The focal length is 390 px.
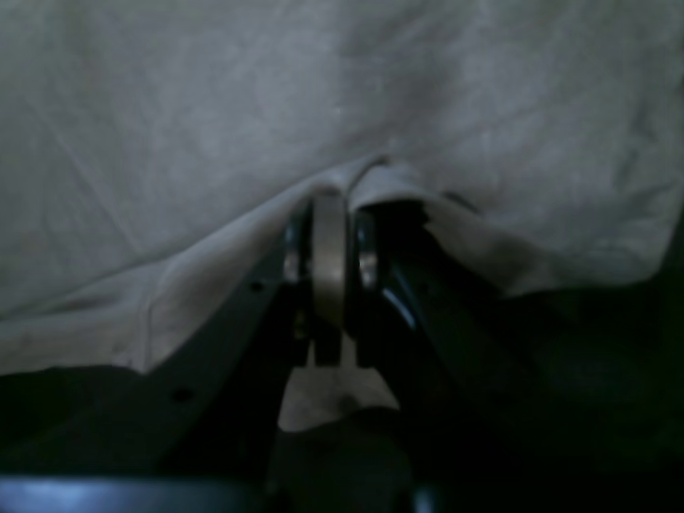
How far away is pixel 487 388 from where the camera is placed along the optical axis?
59 millimetres

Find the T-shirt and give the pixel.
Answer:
(169, 142)

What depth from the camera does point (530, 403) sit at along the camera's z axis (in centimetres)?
5.6

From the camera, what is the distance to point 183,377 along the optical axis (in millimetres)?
61

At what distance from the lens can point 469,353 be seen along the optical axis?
66 millimetres
